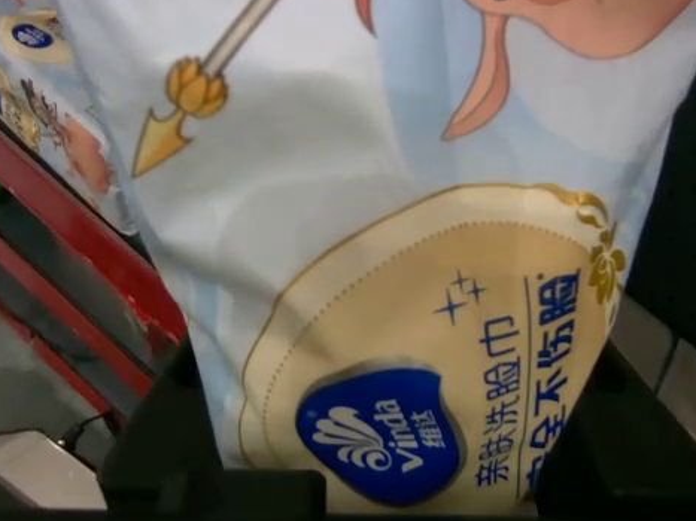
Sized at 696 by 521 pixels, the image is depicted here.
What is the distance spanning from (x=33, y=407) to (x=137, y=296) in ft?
3.05

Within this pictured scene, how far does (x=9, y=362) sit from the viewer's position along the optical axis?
112.7cm

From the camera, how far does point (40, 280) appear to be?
0.73 m

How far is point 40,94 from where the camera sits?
0.33m

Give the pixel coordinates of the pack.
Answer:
(432, 261)

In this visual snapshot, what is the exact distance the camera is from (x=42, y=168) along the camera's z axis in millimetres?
383

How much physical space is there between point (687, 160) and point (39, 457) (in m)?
1.09

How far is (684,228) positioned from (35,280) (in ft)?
2.77

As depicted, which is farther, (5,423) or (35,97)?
(5,423)

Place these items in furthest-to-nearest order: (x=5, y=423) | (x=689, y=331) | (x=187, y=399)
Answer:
(x=5, y=423) > (x=689, y=331) > (x=187, y=399)

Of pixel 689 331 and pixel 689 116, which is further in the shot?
pixel 689 331

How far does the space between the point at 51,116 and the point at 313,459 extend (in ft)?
1.14

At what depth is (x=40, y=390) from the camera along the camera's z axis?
1.12 metres

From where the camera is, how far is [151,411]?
0.274 ft

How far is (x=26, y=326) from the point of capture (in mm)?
1078

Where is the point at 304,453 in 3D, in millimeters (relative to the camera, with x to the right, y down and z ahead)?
(-6, 29, 72)

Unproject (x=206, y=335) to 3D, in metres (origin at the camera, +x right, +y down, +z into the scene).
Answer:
(-0.021, 0.011, 0.071)

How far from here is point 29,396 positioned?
3.633 feet
